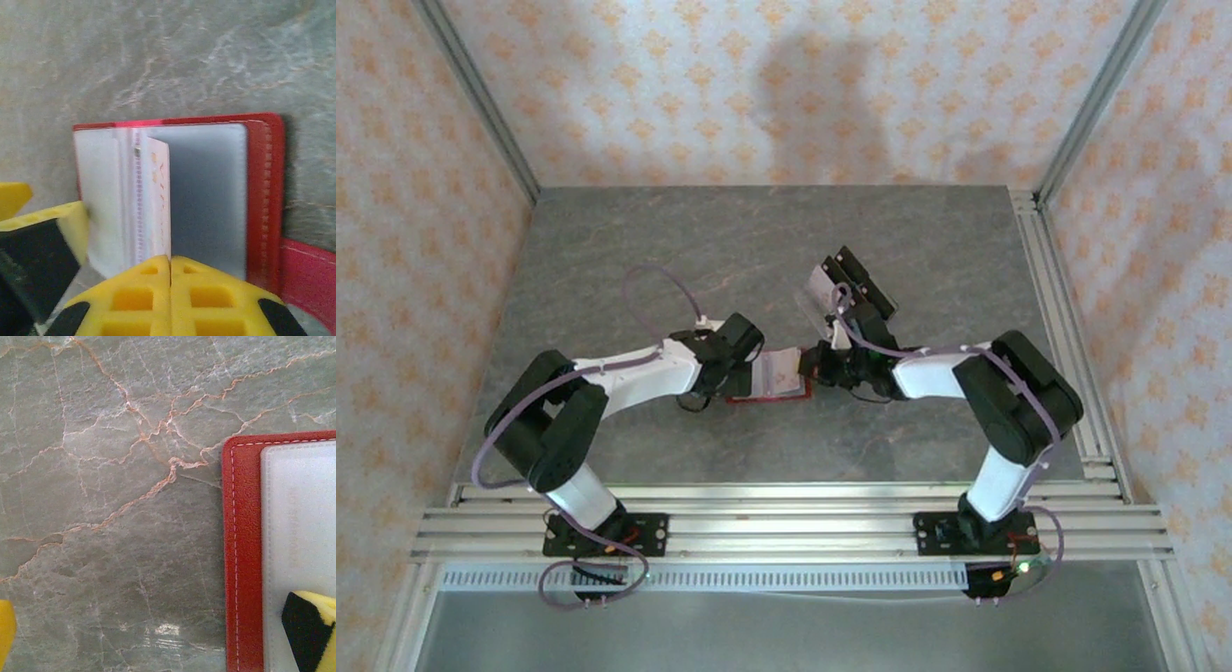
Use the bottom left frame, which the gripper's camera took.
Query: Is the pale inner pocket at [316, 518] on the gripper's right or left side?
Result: right
